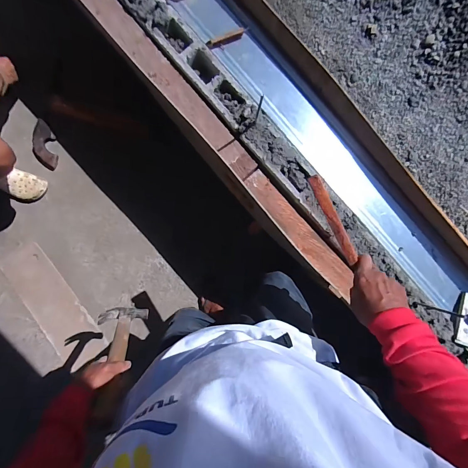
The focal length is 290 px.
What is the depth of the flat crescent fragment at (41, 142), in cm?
116.1
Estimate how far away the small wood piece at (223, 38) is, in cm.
81.5
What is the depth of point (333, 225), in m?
0.471
